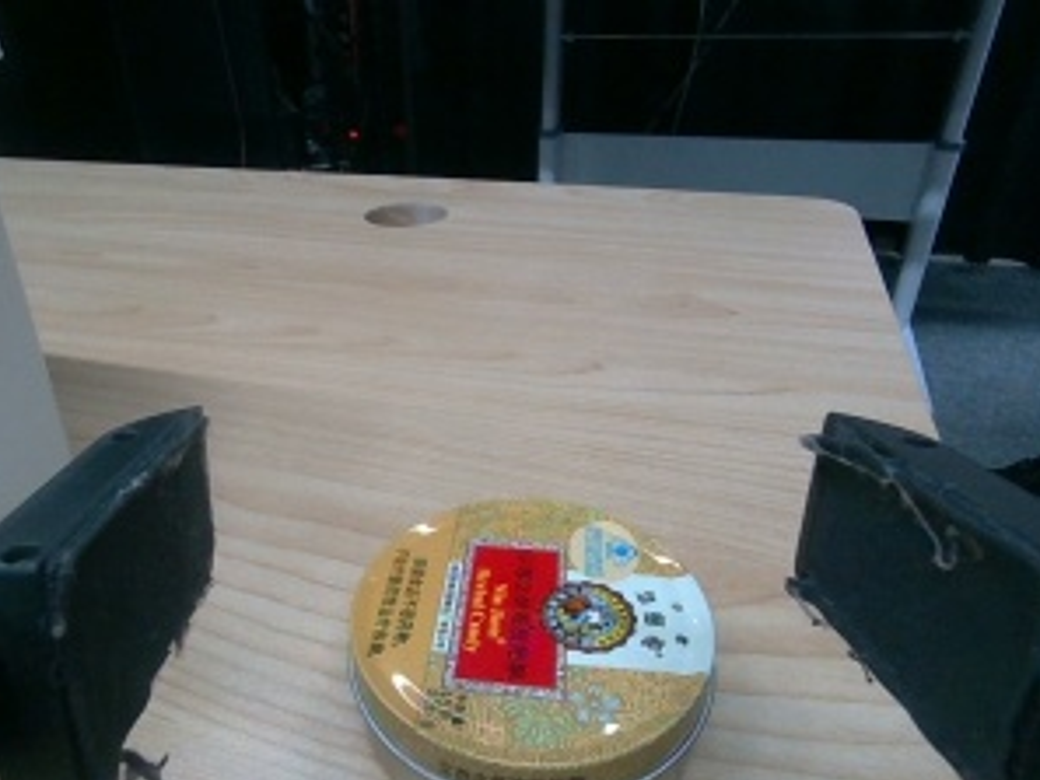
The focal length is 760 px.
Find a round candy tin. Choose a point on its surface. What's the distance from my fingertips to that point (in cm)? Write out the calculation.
Where the fingertips would meet: pixel (489, 463), depth: about 11.2 cm
Round candy tin: pixel (530, 662), depth: about 13.9 cm
Forward = object depth - fingertip depth = 13.9 - 11.2 = 2.7 cm
Right of the fingertips: about 1.0 cm
Down from the fingertips: about 3.8 cm
Distance = sqrt(forward^2 + right^2 + down^2) = sqrt(2.7^2 + 1.0^2 + 3.8^2) = 4.8 cm
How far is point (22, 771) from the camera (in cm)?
6.7
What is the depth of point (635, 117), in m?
1.696
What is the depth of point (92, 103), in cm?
187.2
